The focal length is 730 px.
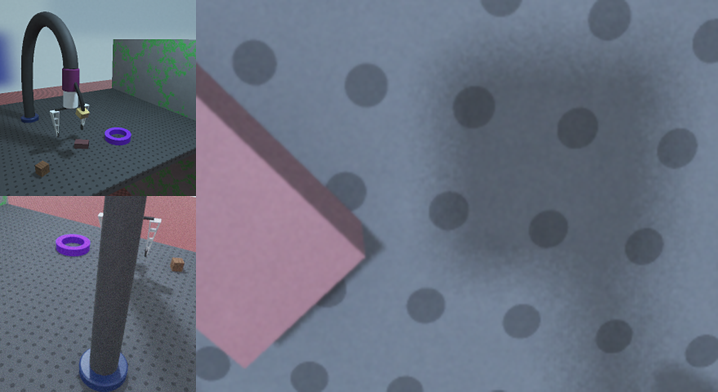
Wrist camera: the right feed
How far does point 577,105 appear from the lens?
0.523 ft

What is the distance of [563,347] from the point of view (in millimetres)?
175

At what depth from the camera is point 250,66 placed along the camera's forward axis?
14.6 cm

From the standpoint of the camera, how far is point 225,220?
0.131 metres

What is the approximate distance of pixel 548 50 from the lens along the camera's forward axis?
155 mm
